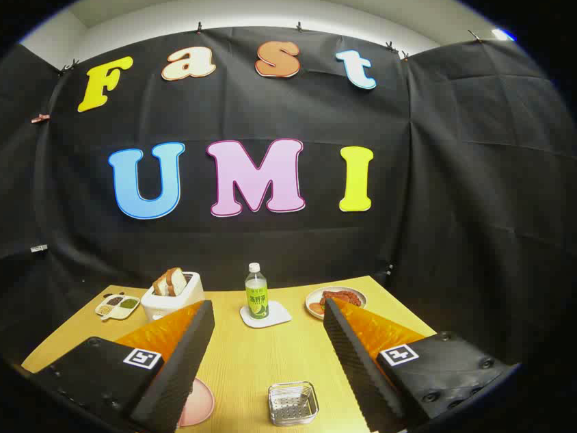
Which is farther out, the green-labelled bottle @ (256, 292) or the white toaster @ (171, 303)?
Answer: The green-labelled bottle.
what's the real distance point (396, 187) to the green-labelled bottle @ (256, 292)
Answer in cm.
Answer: ~76.3 cm.
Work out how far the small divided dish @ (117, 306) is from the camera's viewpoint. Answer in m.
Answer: ~0.566 m.
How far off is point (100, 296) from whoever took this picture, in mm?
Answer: ~624 mm.
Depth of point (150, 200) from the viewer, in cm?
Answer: ~71.6 cm.
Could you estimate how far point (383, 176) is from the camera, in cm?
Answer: ~89.0 cm.
